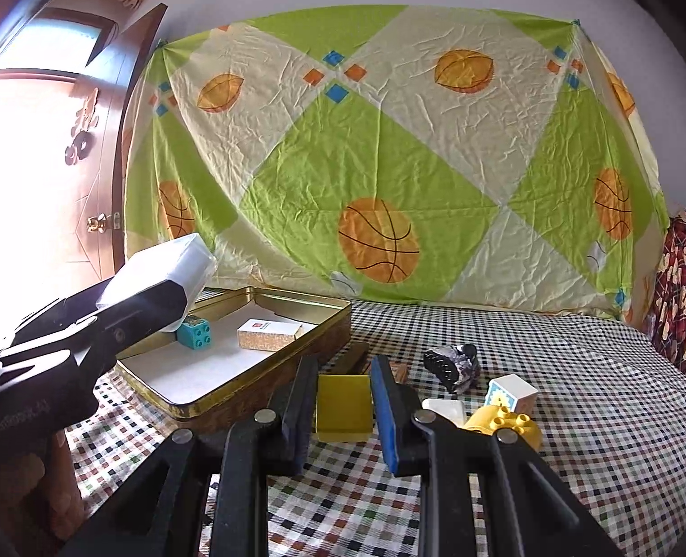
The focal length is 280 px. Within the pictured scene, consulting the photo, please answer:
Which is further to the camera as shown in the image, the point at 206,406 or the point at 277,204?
the point at 277,204

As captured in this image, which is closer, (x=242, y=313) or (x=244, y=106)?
(x=242, y=313)

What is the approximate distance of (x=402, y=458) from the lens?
0.205 ft

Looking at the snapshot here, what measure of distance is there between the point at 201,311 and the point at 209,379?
0.489 feet

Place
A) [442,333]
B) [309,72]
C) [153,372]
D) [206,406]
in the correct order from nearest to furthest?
[206,406]
[153,372]
[442,333]
[309,72]

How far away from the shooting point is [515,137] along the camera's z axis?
412 millimetres

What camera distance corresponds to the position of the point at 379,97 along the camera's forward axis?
458 mm

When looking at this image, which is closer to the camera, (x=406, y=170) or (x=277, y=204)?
(x=406, y=170)

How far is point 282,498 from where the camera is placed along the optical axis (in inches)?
4.98

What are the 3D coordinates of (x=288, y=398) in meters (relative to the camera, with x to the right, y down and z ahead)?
(-0.019, 0.041, 0.088)

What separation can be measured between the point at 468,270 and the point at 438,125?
28.4cm

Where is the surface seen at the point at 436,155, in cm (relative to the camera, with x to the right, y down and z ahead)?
(17.3, -23.1, 45.7)

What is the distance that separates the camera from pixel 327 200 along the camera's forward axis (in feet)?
1.700

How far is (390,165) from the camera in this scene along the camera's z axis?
18.87 inches

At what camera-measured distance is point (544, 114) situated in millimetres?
382

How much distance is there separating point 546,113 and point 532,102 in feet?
0.121

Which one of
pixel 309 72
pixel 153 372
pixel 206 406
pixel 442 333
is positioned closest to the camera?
pixel 206 406

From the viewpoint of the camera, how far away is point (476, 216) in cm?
46.0

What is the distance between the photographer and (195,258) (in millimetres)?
128

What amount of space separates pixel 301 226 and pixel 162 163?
45.7cm

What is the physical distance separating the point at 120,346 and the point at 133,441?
15.4 cm

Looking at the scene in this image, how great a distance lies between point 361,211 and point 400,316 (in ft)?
0.671

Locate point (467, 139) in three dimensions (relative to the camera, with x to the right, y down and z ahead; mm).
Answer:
(235, -267, 438)
